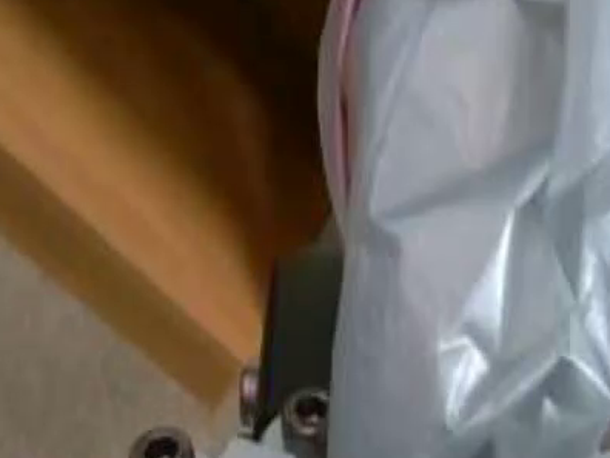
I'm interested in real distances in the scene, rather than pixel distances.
Going straight from pixel (x=285, y=67) to pixel (x=136, y=312) covers 25 cm.
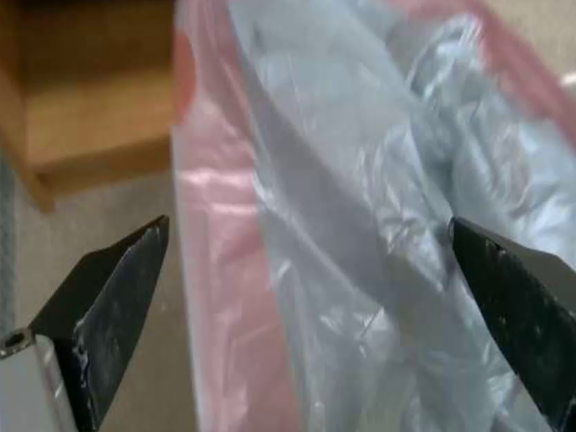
Going straight from pixel (x=92, y=39) to pixel (x=184, y=338) covers 30 cm.
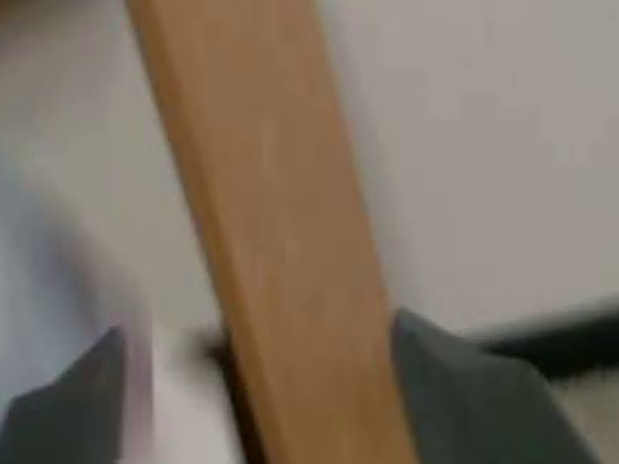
Going straight from pixel (x=326, y=232) to pixel (x=265, y=374) covers 19 cm.
